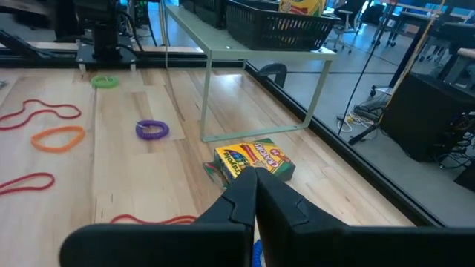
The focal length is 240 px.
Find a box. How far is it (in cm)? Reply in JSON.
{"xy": [260, 153], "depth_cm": 35.7}
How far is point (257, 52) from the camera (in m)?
0.35
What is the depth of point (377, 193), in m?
0.37
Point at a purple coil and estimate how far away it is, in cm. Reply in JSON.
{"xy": [145, 123], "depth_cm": 41.3}
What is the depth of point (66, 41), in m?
0.66
